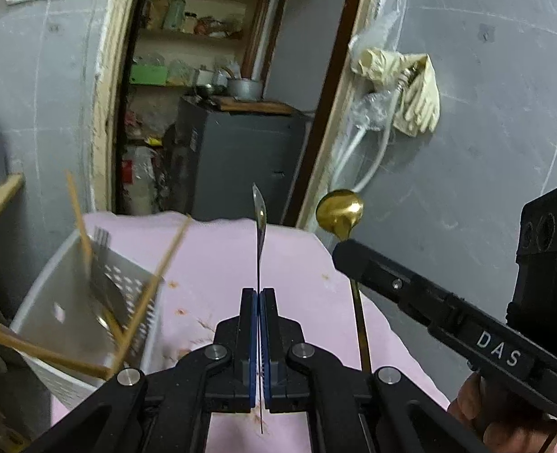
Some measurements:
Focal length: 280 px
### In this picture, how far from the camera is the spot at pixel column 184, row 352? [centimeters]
29 centimeters from the camera.

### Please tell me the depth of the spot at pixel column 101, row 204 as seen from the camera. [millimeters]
Around 666 millimeters.

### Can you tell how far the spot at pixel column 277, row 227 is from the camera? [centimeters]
Maybe 58 centimeters.

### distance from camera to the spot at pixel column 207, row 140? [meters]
About 1.05 meters.

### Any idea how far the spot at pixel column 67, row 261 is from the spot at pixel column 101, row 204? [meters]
They're about 0.62 meters apart.

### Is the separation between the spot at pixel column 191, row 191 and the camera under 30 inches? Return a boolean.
False

